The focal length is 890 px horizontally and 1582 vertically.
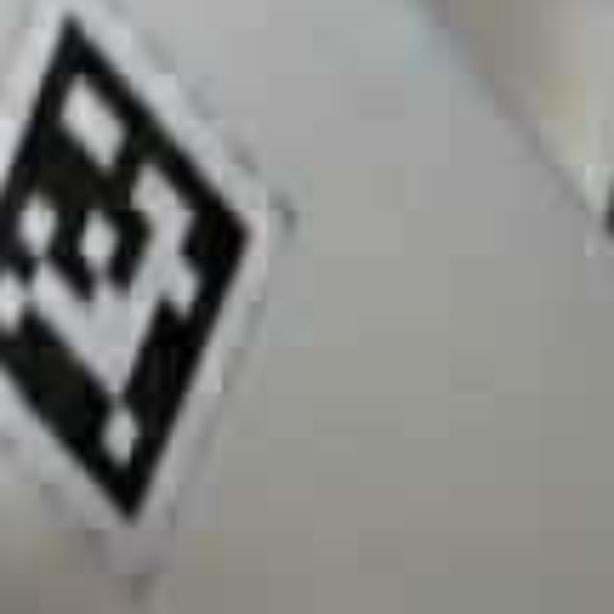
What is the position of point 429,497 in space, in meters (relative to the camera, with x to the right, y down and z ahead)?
(0.011, 0.010, 0.081)

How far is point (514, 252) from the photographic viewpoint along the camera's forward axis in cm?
7.8

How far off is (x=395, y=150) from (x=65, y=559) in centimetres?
3.7

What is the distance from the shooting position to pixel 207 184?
0.259 ft

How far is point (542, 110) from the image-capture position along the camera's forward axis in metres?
0.121

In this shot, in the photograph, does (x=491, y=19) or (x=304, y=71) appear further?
(x=491, y=19)

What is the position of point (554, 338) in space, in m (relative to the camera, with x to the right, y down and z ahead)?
(0.022, 0.002, 0.078)

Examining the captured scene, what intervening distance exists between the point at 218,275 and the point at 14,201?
19mm

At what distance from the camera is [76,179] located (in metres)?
0.080

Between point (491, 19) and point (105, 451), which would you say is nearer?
point (105, 451)

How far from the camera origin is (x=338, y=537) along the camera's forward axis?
8.2 cm

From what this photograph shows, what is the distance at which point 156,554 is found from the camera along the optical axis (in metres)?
0.084

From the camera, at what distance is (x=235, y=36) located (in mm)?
77

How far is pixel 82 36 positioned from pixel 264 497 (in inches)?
1.11

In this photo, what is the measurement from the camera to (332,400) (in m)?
0.081

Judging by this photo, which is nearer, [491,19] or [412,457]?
[412,457]

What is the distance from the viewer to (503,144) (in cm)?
7.7

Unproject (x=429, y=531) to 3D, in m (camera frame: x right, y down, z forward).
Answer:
(0.011, 0.011, 0.082)

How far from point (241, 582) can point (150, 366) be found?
0.014 meters
